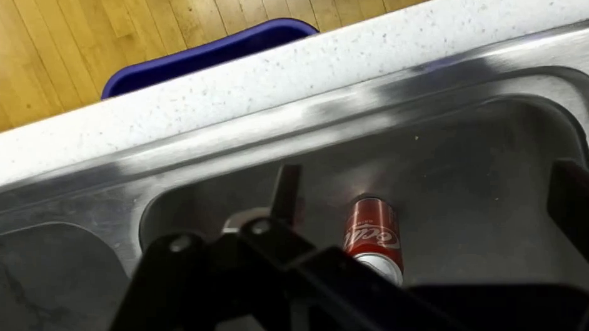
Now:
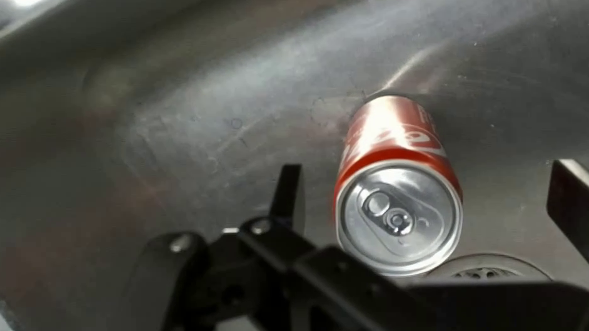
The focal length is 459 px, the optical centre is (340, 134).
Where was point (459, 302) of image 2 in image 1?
on the gripper
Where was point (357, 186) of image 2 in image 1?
hidden
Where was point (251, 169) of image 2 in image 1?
hidden
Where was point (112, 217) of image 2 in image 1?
hidden
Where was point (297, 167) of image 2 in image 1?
on the gripper
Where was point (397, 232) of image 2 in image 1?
hidden
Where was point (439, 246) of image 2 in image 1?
hidden
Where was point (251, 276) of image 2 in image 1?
on the gripper
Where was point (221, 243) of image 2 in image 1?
on the gripper
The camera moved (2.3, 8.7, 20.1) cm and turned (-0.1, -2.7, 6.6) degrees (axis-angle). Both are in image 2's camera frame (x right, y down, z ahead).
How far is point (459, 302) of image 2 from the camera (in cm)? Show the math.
In image 1: it moves with the camera, so can't triangulate
Estimated depth: about 9.2 cm
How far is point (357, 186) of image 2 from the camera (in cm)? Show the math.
In image 1: hidden, so can't triangulate
Estimated depth: about 17.3 cm
